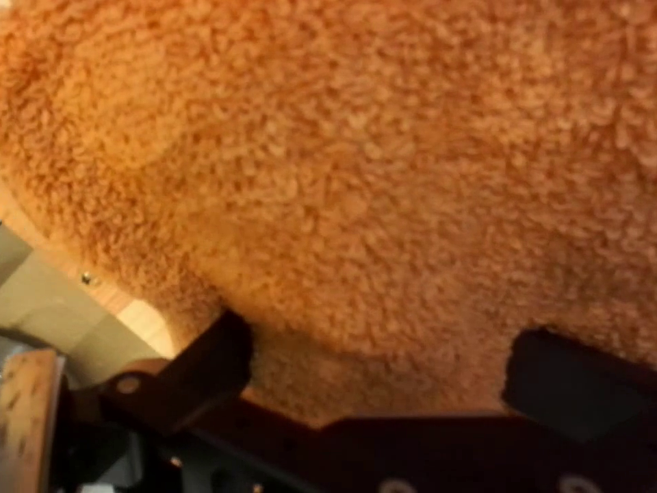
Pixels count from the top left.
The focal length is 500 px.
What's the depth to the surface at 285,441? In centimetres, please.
8.0 cm
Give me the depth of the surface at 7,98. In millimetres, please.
110 mm
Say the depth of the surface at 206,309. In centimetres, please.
13.5 cm
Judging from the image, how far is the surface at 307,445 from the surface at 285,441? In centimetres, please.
0.4 cm
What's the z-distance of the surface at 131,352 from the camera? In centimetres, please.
29.2 cm
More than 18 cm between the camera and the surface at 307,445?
no
